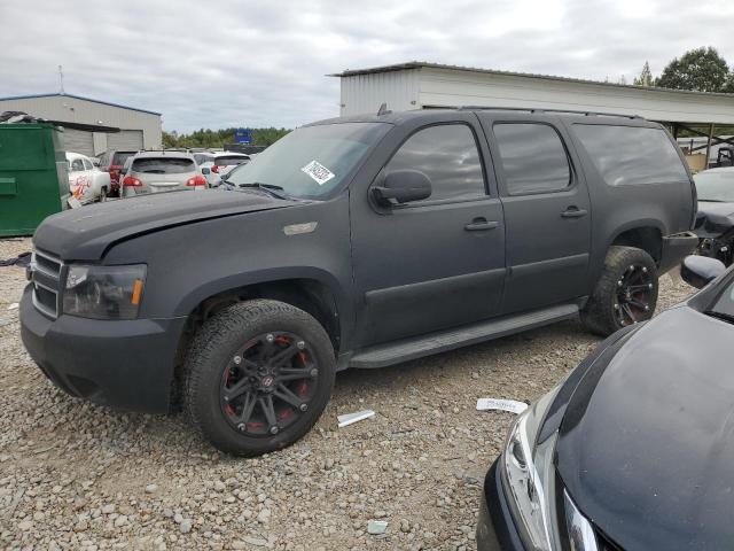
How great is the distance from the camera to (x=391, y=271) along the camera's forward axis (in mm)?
3316

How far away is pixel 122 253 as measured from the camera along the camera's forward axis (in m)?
2.63

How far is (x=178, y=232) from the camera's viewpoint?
9.00ft

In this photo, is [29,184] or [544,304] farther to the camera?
[29,184]

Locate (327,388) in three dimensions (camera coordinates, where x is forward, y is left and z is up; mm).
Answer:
(3096, 216, -617)

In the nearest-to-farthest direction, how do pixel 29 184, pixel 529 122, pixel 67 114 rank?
1. pixel 529 122
2. pixel 29 184
3. pixel 67 114

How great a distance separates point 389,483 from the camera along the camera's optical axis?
9.25 feet

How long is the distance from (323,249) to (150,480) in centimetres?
146

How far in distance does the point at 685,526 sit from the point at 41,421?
333 cm

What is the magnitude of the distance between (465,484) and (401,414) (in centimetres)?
74

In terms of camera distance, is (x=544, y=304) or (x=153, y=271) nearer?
(x=153, y=271)

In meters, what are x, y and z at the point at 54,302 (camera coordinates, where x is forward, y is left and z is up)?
(2.82, 1.56, -0.13)

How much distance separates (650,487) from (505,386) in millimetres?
2419

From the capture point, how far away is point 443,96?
17.4m

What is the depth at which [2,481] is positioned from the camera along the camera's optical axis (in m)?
2.79

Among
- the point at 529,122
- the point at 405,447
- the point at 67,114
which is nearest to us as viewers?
the point at 405,447

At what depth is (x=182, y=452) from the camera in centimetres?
304

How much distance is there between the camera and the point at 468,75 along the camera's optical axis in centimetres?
1777

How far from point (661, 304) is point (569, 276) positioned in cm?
245

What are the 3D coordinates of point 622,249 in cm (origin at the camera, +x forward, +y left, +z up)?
(462, -208, 21)

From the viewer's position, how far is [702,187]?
27.7ft

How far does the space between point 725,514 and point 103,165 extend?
2018 cm

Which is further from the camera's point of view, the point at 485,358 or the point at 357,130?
the point at 485,358
